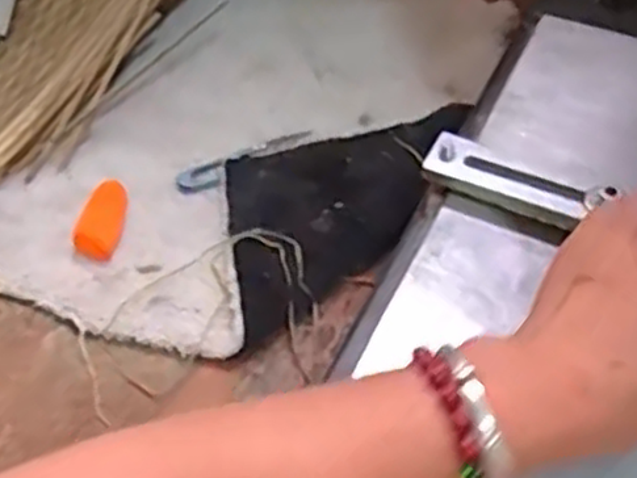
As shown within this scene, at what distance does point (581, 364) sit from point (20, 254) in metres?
0.370

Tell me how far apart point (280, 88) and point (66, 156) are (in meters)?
0.164

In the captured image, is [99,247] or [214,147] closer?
[99,247]

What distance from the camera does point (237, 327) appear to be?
1.663 ft

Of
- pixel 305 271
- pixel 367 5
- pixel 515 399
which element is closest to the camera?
pixel 515 399

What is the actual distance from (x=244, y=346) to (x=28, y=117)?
22.9 cm

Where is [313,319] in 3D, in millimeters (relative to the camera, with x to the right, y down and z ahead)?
(-3, 49, 522)

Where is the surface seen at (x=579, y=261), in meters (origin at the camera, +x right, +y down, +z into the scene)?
(0.109, 0.010, 0.358)

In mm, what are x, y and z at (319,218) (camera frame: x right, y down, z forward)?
(1, -13, 550)

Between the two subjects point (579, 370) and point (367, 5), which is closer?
point (579, 370)

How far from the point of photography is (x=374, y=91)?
64.8cm

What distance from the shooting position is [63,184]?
592mm

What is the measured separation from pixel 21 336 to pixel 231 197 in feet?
0.512

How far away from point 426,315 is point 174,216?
213 mm

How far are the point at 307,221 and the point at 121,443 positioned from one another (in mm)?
264

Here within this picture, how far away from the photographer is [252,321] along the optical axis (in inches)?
20.15

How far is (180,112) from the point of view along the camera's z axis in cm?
63.5

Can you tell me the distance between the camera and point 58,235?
0.555 metres

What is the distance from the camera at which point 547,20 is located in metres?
0.569

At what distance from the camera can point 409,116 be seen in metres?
0.622

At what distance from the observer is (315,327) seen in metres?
0.522

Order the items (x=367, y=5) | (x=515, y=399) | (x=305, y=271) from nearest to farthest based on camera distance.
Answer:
(x=515, y=399)
(x=305, y=271)
(x=367, y=5)

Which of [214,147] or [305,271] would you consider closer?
[305,271]
